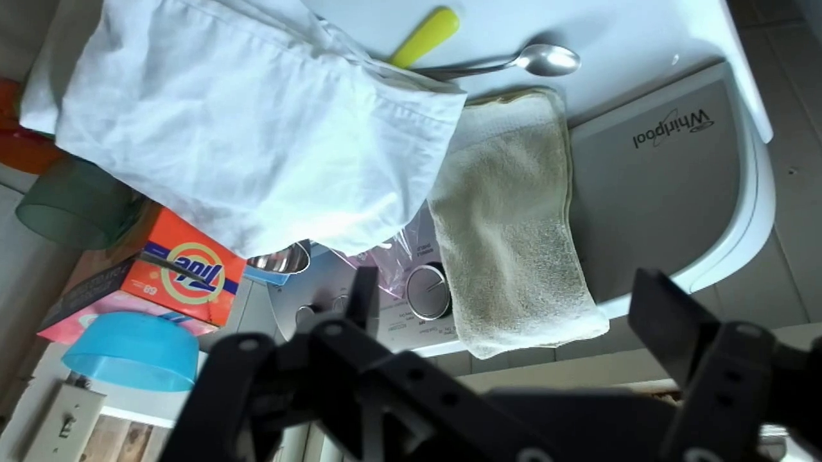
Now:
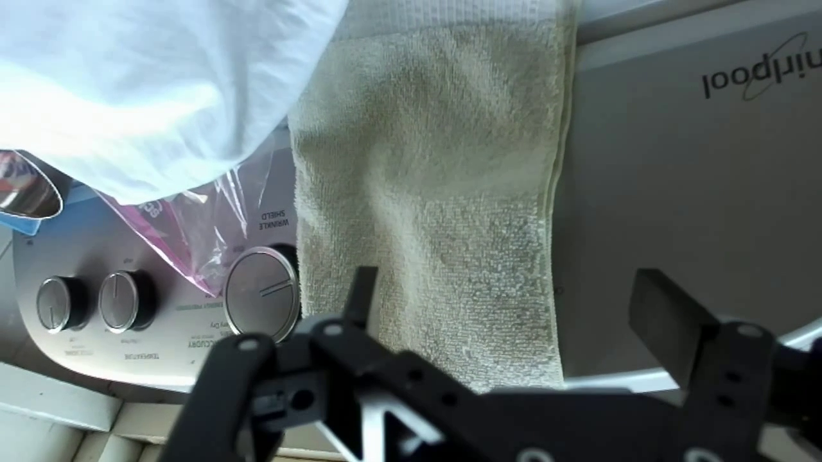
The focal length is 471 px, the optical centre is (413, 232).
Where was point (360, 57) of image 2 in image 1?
[457, 159]
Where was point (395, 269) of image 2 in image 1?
[496, 264]
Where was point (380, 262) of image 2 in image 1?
[488, 261]
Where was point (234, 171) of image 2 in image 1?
[403, 228]
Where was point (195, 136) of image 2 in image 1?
[386, 216]
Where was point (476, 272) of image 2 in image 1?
[536, 256]
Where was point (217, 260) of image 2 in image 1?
[398, 277]
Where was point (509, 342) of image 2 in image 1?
[561, 289]
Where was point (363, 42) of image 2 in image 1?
[457, 152]
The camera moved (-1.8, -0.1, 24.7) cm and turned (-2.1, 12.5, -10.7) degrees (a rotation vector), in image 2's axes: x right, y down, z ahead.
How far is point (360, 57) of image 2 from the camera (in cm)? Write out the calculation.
In image 1: (457, 159)
Lens distortion: small
With the camera's turn undone = (457, 159) rotated by (2.1, -12.5, 10.7) degrees = (369, 141)
Disparity in y = 141 - 57 = 84 px
Pixels from centre = 141 - 232 = -91 px
Depth = (focal length * move down - pixels from centre * move ahead) / disparity = (471 * (-0.1) - (-91) * 24.7) / 84 = (-47.1 - (-2247.7)) / 84 = 2200.6 / 84 = 26.2 cm
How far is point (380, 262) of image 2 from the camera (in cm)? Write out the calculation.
In image 1: (488, 261)
Lens distortion: small
With the camera's turn undone = (488, 261) rotated by (2.1, -12.5, 10.7) degrees = (380, 247)
Disparity in y = 247 - 262 = -15 px
Pixels from centre = 247 - 232 = 15 px
Depth = (focal length * move down - pixels from centre * move ahead) / disparity = (471 * (-0.1) - 15 * 24.7) / (-15) = (-47.1 - 370.5) / (-15) = -417.6 / (-15) = 27.8 cm
